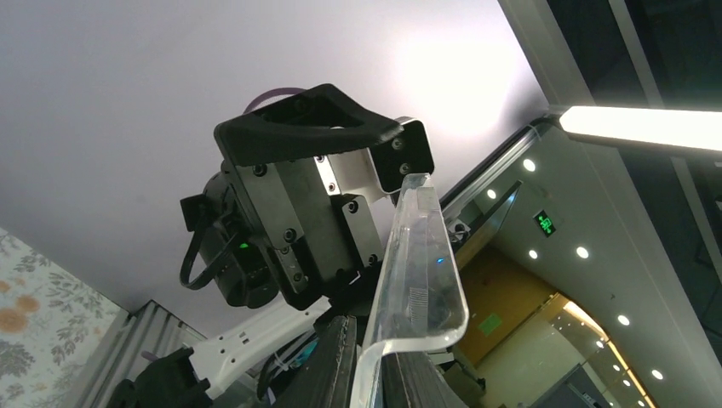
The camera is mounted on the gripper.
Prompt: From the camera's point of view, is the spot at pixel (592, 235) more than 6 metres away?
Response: No

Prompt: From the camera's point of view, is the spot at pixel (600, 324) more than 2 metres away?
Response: Yes

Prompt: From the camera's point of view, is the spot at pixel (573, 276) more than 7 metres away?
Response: No

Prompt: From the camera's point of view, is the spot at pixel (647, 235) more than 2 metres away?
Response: Yes

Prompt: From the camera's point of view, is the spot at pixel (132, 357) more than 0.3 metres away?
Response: Yes

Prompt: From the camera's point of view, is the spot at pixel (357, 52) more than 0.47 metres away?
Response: Yes

